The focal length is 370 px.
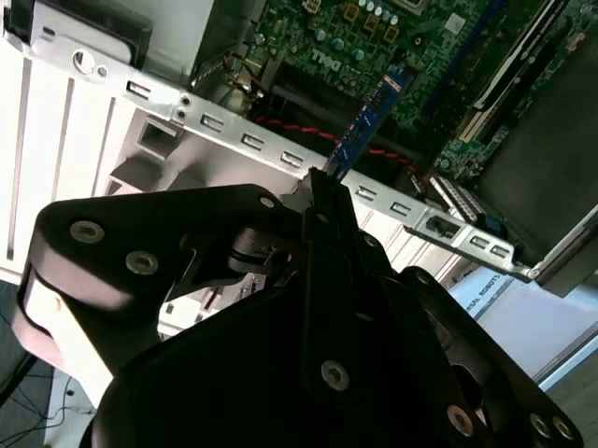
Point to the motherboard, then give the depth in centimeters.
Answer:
[374, 37], 30.4 centimeters

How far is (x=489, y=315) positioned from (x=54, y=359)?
17.81 inches

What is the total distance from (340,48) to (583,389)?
2727mm

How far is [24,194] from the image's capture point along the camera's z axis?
0.401 meters

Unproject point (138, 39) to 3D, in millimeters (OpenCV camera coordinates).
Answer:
(-74, -84, 170)

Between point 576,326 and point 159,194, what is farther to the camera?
point 576,326

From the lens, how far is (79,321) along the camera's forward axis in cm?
6.9

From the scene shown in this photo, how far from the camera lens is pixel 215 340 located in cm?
6.9

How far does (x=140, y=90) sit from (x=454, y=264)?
37.5cm

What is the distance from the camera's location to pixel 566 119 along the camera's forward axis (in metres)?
0.284

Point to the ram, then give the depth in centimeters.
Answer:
(369, 120), 14.8 centimeters

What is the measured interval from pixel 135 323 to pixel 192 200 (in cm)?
3.7

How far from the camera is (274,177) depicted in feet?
1.240

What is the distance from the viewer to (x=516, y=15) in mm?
250

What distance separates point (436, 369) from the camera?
0.257ft

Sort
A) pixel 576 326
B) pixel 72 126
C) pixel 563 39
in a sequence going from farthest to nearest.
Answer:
pixel 576 326 → pixel 72 126 → pixel 563 39

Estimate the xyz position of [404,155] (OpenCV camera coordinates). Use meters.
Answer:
(0.059, -0.036, 0.205)

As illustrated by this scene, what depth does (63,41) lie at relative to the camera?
0.551 ft

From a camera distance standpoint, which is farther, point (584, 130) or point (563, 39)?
point (563, 39)
